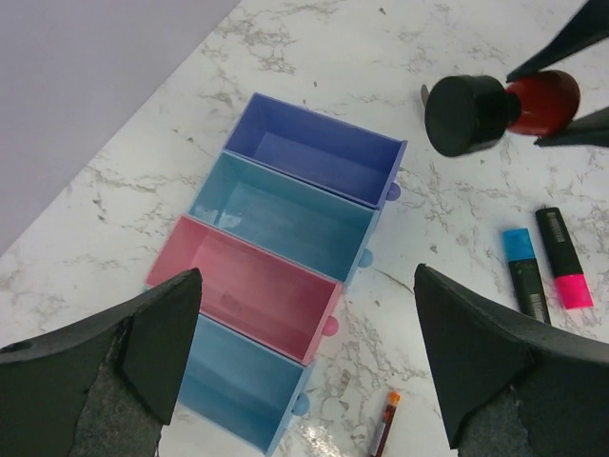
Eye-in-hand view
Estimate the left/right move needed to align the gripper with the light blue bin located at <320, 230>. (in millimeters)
About 13 millimeters to the right, I think.
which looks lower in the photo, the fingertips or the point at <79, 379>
The point at <79, 379> is lower in the photo.
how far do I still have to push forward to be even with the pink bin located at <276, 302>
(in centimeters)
11.2 centimeters forward.
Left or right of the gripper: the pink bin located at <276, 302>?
Left, I think.
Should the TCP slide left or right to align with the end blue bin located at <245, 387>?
Left, that's it.
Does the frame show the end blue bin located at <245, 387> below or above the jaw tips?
The end blue bin located at <245, 387> appears below the jaw tips in the frame.
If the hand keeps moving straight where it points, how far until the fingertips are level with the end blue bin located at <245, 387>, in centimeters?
3.6 centimeters.
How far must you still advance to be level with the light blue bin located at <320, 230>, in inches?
7.1 inches or so.
